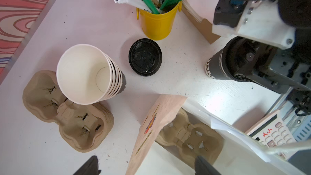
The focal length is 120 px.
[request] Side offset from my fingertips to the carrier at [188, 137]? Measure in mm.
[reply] right: 120 mm
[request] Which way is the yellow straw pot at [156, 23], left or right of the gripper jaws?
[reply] right
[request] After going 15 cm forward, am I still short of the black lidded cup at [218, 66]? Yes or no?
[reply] yes
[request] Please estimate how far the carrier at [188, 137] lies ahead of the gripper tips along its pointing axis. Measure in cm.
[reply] 18.6 cm
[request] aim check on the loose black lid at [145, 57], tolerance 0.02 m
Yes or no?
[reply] no
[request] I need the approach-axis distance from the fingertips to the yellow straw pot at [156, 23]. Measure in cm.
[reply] 25.2 cm
